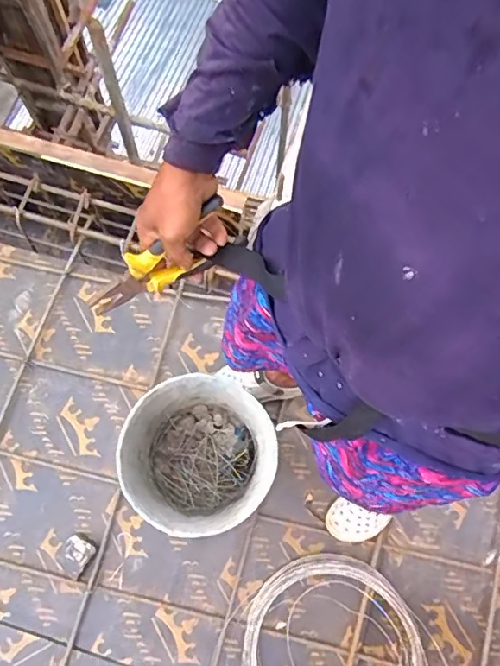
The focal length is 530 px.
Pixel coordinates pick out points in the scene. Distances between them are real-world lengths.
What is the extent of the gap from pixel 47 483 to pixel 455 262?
4.157 feet

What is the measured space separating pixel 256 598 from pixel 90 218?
1.117 metres

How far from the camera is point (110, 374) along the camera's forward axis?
1.387 m

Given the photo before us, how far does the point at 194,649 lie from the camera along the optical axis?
1.208m

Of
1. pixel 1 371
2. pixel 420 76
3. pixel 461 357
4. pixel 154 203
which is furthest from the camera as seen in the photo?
pixel 1 371

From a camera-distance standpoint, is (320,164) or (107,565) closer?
(320,164)

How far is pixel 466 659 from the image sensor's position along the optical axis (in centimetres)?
123.5

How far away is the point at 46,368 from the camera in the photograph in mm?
1381

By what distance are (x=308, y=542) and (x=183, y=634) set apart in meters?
0.370

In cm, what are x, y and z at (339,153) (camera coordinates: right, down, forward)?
(4.8, -9.7, 29.6)

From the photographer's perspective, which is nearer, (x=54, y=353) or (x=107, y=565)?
(x=107, y=565)

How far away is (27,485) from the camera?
1.284 meters

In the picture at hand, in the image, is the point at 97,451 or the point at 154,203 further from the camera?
the point at 97,451

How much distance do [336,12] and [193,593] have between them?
1.274m

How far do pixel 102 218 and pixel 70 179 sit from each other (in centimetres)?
14.1

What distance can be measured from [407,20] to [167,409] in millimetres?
1080

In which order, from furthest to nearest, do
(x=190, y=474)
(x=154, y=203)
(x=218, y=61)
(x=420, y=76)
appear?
(x=190, y=474)
(x=154, y=203)
(x=218, y=61)
(x=420, y=76)

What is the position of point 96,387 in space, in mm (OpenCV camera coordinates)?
(-408, 145, 1378)

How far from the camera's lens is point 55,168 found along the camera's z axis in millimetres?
1494

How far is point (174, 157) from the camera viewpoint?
526mm

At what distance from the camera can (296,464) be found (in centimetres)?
135.3

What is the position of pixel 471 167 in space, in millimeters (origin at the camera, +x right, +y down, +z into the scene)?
(94, -70, 233)

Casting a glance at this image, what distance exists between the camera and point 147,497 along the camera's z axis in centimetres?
102.1
